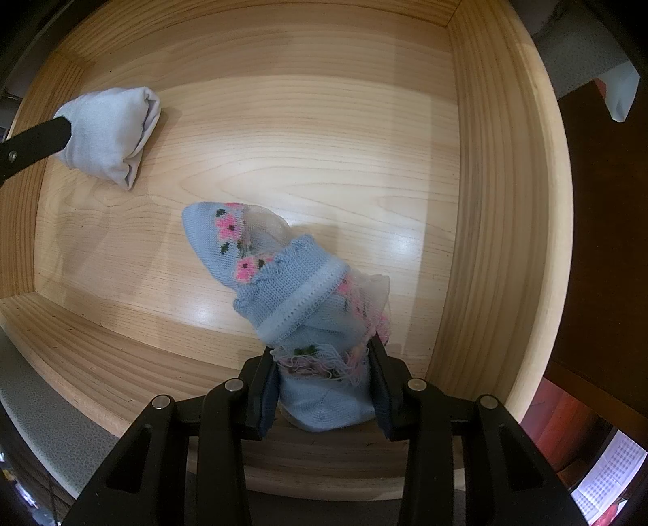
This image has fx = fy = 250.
Seen from the camera, the spot at (382, 364) lies at a depth of 84 millimetres.
Seen from the camera, the spot at (332, 134) lies at a depth of 135 millimetres.
Seen from the camera, the spot at (401, 266) lies at a depth of 142 millimetres.
Seen from the camera, the spot at (350, 234) lies at a depth of 141 millimetres.
